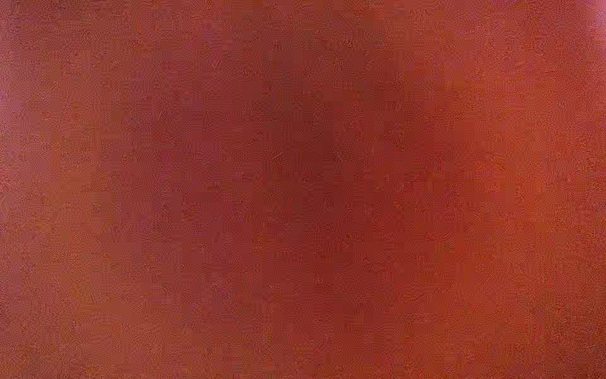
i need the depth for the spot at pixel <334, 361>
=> 2.4cm.
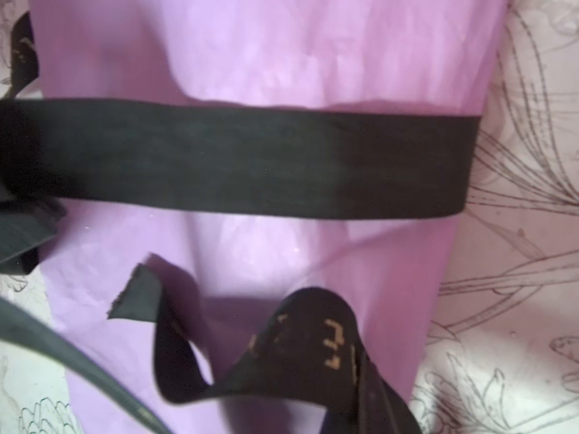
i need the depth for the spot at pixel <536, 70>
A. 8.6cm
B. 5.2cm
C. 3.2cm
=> A
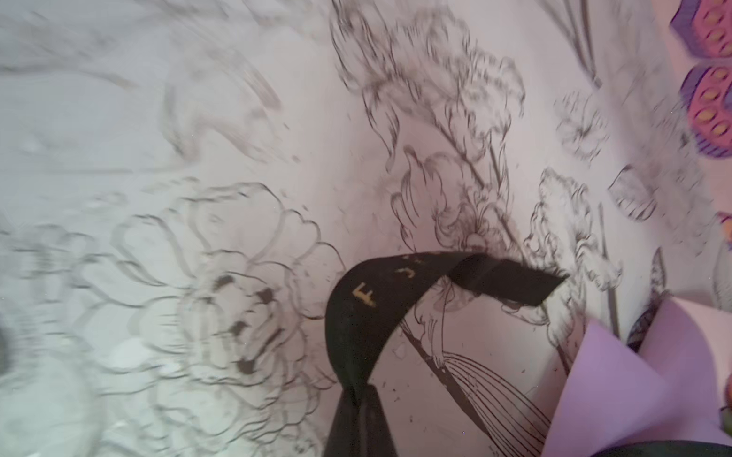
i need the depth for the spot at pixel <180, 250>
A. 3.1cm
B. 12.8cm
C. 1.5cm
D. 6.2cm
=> B
